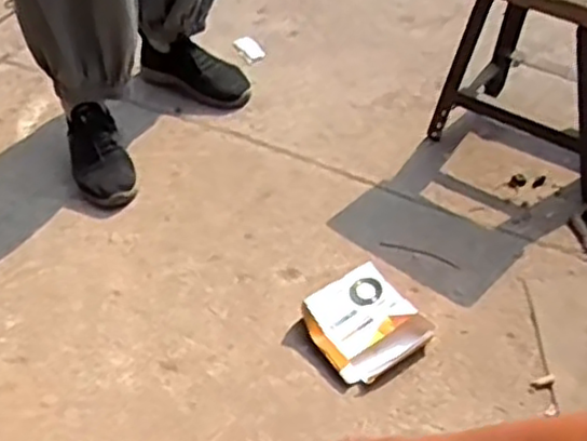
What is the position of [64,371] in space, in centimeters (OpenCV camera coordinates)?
(-29.1, 19.3, 101.5)

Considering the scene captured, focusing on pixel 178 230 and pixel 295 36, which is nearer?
pixel 178 230

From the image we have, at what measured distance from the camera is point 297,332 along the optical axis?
1.007 m

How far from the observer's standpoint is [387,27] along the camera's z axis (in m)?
1.455

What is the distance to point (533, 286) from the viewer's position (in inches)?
39.34

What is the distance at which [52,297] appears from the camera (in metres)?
1.103

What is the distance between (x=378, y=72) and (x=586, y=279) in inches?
21.40

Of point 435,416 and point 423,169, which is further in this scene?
point 423,169

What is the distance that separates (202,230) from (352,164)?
25.3cm

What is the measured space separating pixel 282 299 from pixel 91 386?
26.7cm

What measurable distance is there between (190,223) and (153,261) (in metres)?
0.084

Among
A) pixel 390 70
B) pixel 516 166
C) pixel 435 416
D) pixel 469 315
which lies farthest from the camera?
pixel 390 70

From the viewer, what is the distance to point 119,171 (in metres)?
1.235

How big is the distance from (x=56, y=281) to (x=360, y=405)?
0.478 metres

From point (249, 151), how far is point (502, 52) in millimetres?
422

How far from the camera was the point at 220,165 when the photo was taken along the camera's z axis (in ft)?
4.179

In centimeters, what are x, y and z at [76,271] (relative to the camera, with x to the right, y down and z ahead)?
(-30.5, 7.4, 113.6)

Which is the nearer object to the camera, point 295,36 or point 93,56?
point 93,56

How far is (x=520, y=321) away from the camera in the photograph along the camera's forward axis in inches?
38.05

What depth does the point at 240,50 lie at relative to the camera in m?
1.469

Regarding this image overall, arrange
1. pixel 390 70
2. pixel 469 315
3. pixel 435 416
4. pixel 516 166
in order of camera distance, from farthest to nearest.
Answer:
pixel 390 70 > pixel 516 166 > pixel 469 315 > pixel 435 416

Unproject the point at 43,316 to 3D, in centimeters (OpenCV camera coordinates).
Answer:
(-33.5, 13.0, 108.2)

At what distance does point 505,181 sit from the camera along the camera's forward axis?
1.148m
